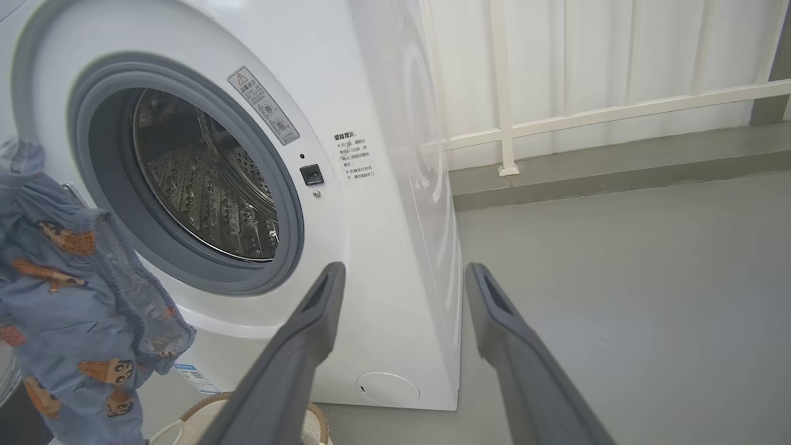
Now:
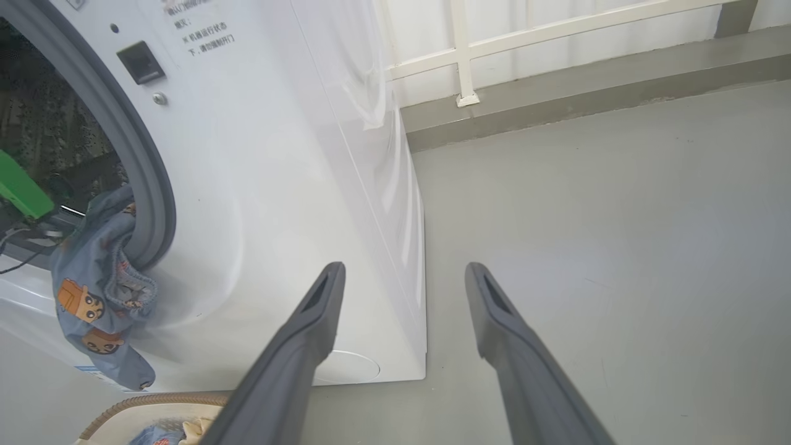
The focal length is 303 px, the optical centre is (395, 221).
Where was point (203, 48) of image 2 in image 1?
[355, 176]
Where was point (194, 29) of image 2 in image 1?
[353, 167]
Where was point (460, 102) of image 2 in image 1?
[501, 172]
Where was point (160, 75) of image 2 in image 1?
[321, 182]
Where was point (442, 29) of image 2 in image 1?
[489, 112]
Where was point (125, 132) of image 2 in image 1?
[288, 208]
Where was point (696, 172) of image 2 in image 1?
[718, 255]
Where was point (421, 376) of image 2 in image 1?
[454, 407]
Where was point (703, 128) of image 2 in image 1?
[730, 212]
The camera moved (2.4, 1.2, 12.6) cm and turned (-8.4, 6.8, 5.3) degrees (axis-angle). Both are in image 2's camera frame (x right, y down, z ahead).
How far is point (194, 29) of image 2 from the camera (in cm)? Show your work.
Same point in image 1: (353, 167)
Lens distortion: too large to triangulate
Estimated depth ≈ 15.1 cm
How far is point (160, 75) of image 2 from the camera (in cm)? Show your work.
Same point in image 1: (321, 182)
Lens distortion: too large to triangulate
Estimated depth ≈ 18.3 cm
